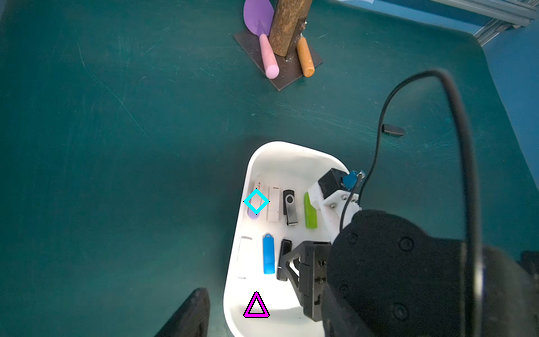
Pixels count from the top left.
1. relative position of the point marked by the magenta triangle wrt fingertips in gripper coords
1.5 centimetres left, 18.6 centimetres down, 10.2 centimetres forward
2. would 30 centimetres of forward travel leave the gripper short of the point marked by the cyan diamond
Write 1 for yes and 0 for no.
0
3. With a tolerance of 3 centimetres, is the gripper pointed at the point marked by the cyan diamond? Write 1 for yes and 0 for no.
0
